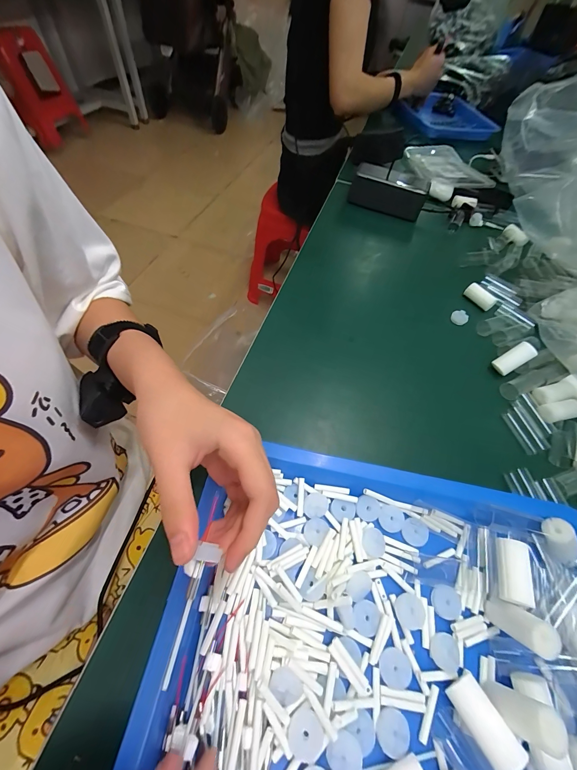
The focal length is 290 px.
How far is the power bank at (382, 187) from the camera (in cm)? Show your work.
Edge pixels: (354, 176), (426, 198)
Actual span ≈ 14.1 cm
Span in pixels = √((426 - 354)² + (198 - 176)²) = 75 px
Depth = focal length × actual span / span in pixels = 290 × 14.1 / 75 = 54.5 cm
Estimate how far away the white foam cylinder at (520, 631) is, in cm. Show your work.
Edge pixels: (486, 600), (560, 652)
Actual span ≈ 6.3 cm
Span in pixels = √((560 - 486)² + (652 - 600)²) = 90 px
Depth = focal length × actual span / span in pixels = 290 × 6.3 / 90 = 20.3 cm
